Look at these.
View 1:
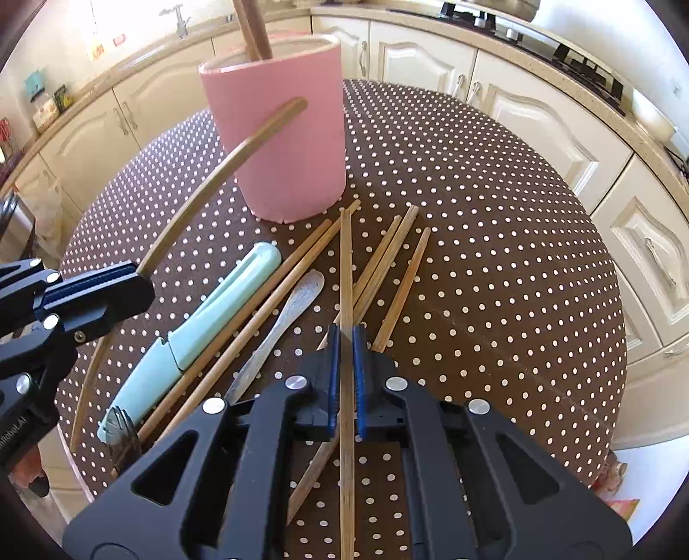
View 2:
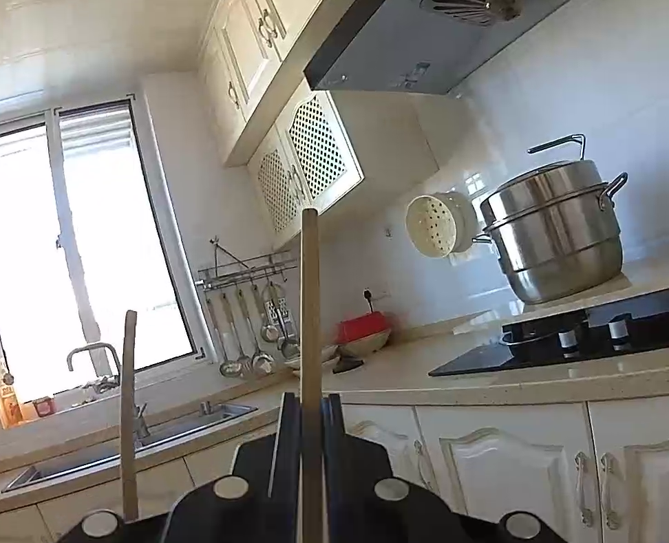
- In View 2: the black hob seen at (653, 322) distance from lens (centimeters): 56
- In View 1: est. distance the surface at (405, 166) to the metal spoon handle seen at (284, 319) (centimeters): 15
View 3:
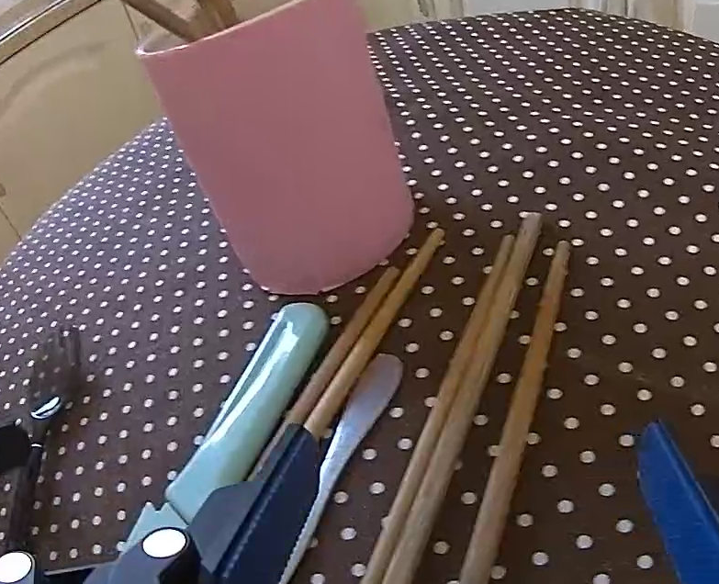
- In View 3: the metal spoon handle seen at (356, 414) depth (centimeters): 18
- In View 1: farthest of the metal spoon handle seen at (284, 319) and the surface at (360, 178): surface at (360, 178)
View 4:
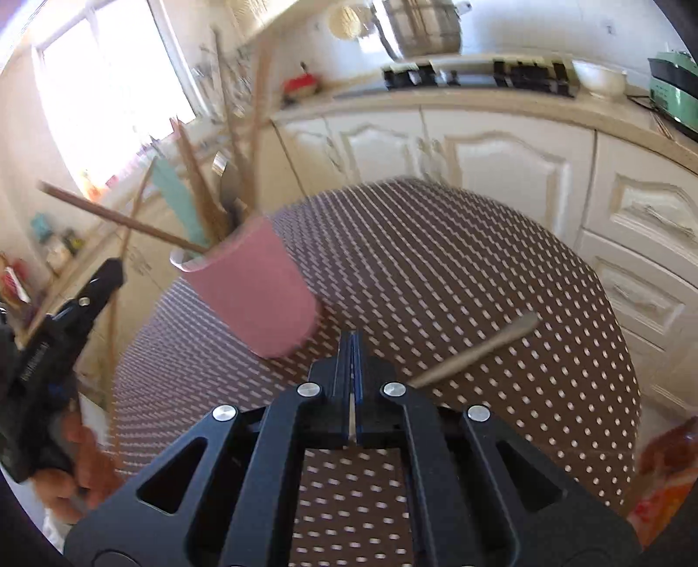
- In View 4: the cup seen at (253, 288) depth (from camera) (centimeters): 19
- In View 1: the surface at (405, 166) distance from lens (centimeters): 21
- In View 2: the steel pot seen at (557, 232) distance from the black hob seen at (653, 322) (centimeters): 25
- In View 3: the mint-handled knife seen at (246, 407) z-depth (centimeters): 18
